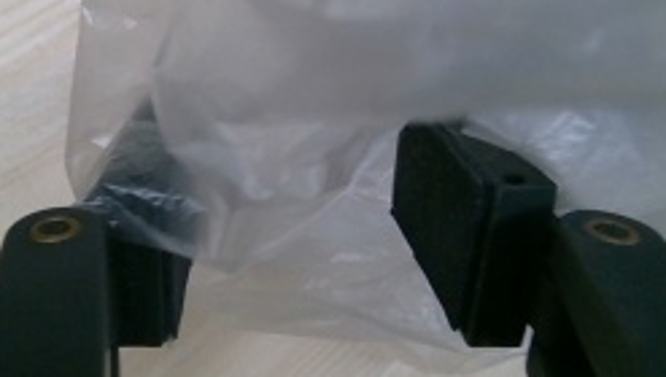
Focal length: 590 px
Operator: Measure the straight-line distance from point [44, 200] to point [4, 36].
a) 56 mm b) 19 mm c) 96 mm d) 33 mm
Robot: a)
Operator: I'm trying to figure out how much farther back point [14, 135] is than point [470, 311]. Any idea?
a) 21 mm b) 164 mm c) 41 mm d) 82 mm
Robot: d)
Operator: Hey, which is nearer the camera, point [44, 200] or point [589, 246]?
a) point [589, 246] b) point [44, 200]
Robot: a)
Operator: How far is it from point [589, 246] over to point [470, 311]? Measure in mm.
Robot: 19 mm.
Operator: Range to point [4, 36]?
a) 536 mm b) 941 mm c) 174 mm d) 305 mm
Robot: c)
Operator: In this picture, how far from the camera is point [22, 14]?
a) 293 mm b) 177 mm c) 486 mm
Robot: b)
